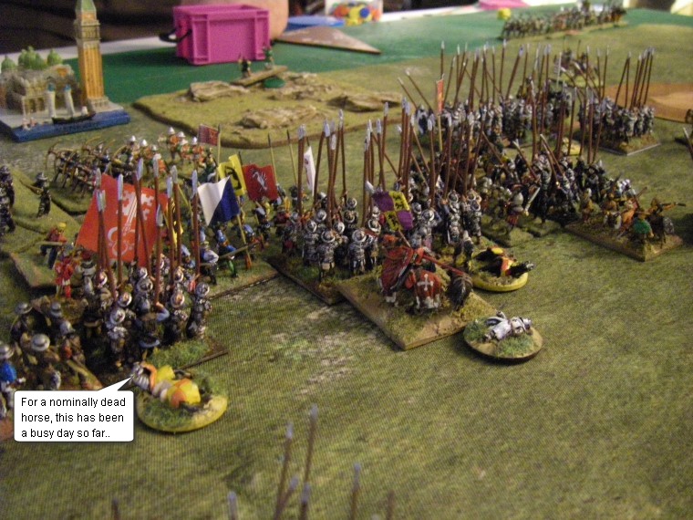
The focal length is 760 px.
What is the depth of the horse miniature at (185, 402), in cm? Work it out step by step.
Edge pixels: (135, 397), (228, 398)
Actual size ≈ 2.6 cm
Size in the image = √((228 − 135)² + (398 − 397)²) = 93 px
Depth = focal length × actual size / size in the image = 760 × 2.6 / 93 = 21.2 cm
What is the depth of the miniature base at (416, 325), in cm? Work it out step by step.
Edge pixels: (337, 284), (493, 313)
Actual size ≈ 5.7 cm
Size in the image = √((493 − 337)² + (313 − 284)²) = 159 px
Depth = focal length × actual size / size in the image = 760 × 5.7 / 159 = 27.2 cm
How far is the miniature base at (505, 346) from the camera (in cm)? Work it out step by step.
Edge pixels: (462, 333), (542, 348)
Actual size ≈ 2.7 cm
Size in the image = √((542 − 462)² + (348 − 333)²) = 81 px
Depth = focal length × actual size / size in the image = 760 × 2.7 / 81 = 25.3 cm
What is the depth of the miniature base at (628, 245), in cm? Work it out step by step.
Edge pixels: (564, 228), (682, 243)
Actual size ≈ 5.1 cm
Size in the image = √((682 − 564)² + (243 − 228)²) = 119 px
Depth = focal length × actual size / size in the image = 760 × 5.1 / 119 = 32.6 cm
